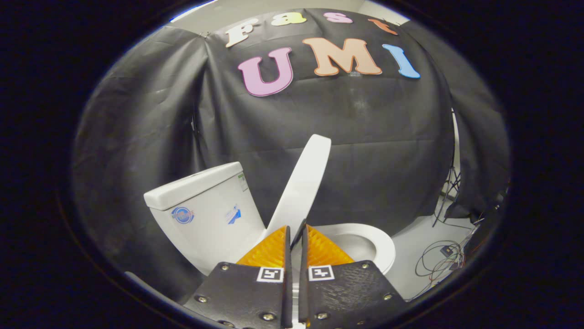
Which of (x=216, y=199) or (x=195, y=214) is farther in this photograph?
(x=216, y=199)

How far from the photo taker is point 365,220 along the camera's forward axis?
28.08 inches

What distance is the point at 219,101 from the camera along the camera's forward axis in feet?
2.224

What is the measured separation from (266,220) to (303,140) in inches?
22.12

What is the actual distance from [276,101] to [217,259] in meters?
0.761

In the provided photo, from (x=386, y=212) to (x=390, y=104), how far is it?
2.085ft

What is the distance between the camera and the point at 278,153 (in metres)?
0.722

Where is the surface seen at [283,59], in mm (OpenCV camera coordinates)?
(-66, -674, 581)

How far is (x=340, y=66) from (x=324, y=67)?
0.082 metres

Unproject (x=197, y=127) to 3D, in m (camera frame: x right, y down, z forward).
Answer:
(-0.510, -0.258, 0.630)

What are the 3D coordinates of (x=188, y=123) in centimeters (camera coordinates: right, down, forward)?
(-53.6, -27.1, 57.1)

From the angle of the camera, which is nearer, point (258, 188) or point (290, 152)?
point (290, 152)

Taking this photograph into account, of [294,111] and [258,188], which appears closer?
[294,111]

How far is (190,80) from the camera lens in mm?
504

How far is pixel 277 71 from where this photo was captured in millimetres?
612

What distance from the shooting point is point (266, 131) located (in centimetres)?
70.6

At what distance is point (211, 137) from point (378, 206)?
3.109ft

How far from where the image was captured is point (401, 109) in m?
0.540

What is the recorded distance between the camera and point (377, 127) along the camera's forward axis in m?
0.593

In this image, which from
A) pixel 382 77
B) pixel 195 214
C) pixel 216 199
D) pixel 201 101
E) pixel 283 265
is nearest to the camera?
pixel 283 265

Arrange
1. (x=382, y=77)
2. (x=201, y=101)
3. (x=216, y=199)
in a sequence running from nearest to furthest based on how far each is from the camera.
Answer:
(x=216, y=199), (x=382, y=77), (x=201, y=101)

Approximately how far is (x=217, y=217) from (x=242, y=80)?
79.6cm

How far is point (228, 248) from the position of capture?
33.1cm
